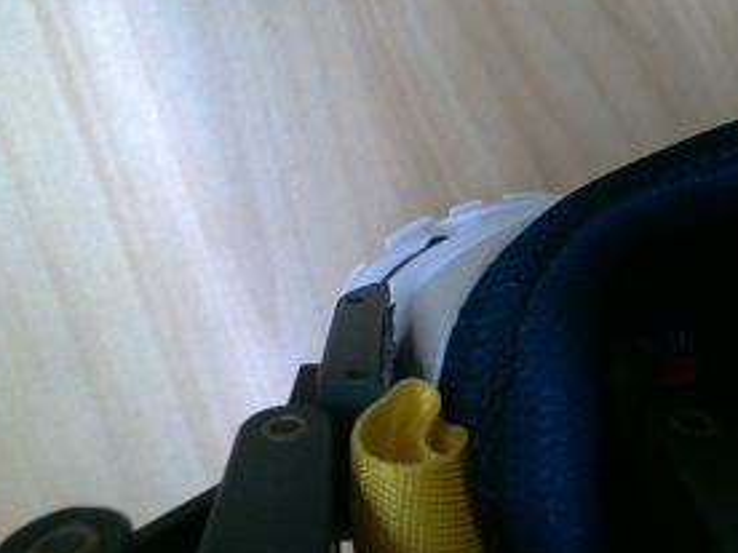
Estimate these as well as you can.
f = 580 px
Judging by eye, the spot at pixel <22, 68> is 0.196 m from the camera.
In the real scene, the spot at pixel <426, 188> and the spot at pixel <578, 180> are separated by 0.048 m, point to point.
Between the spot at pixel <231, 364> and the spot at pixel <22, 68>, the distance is 0.118 m.
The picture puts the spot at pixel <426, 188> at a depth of 0.184 m.
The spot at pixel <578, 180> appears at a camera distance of 0.179 m.
